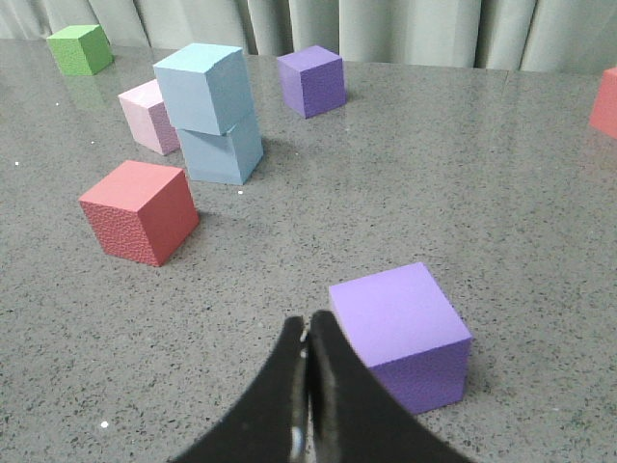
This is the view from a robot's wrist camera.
Report the depth value at the purple cube at pixel x=400, y=331. 254mm
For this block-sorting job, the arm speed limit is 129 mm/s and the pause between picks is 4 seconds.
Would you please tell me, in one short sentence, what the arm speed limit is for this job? The arm speed limit is 129 mm/s.
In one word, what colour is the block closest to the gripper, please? Purple
depth of the point at x=498, y=402 282mm
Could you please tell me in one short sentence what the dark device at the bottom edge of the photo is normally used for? It is a gripper, normally used for grasping and moving objects.
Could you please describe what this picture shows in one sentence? Several coloured blocks, including purple, red, blue, pink and green ones, are spread out on a speckled grey surface, with a dark gripper at the bottom edge.
